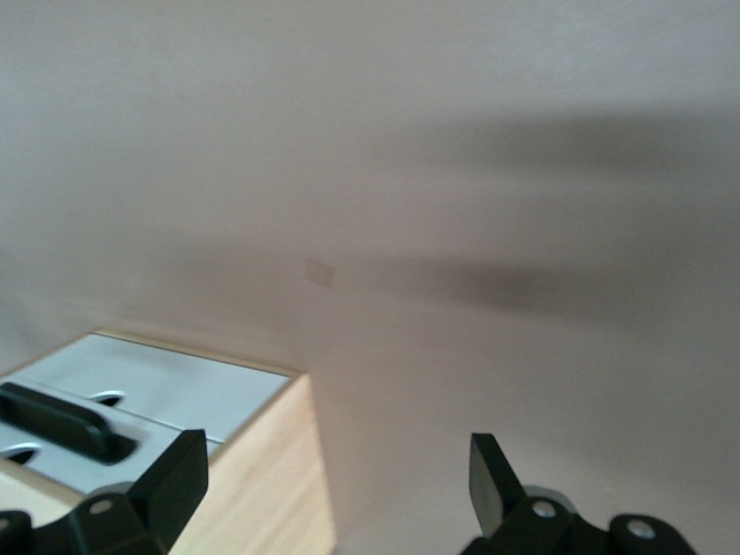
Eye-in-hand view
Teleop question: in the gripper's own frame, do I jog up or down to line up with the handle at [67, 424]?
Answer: down
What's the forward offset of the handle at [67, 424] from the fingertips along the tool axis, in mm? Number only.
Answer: 198
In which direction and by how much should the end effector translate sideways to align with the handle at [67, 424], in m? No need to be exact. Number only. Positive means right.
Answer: -0.24
